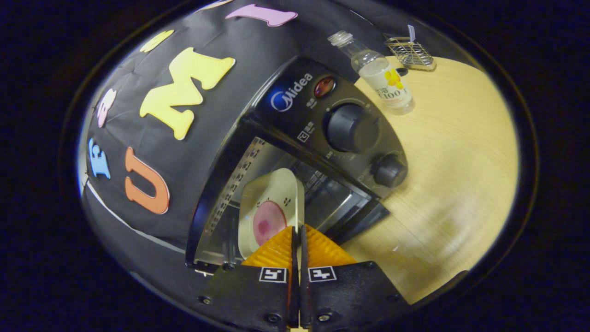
What depth does the camera see pixel (255, 98) at? (Unit: cm) Tell me briefly.
Answer:
Roughly 7.7cm.
Camera distance of pixel (361, 264)? (Unit: cm) Tell me briefly.
Answer:
Around 6.0cm.
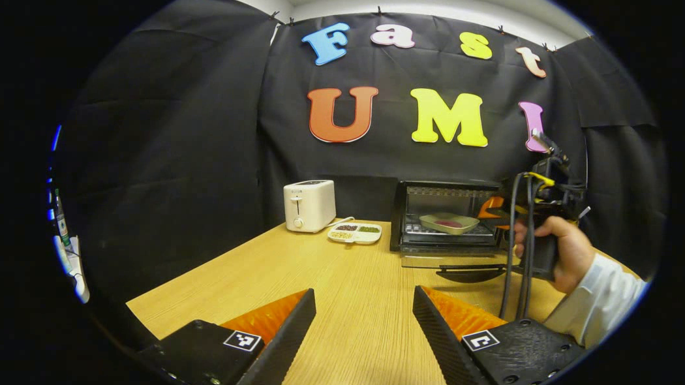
What depth does the camera see pixel (245, 81) at? (Unit: cm) Tell me briefly.
Answer:
Roughly 70.8cm.
Camera distance of pixel (460, 119)? (Unit: cm) Tell me briefly.
Answer:
Around 71.5cm.
